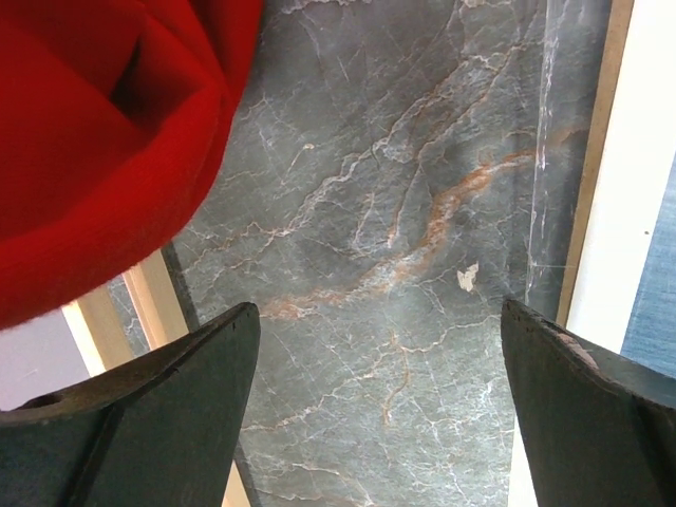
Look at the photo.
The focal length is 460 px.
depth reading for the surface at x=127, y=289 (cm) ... 19.6
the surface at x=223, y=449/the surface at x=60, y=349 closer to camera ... surface at x=223, y=449
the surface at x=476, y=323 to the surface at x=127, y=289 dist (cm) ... 14.1
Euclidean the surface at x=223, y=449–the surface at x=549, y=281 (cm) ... 10.4
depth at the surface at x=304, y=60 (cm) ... 14.8
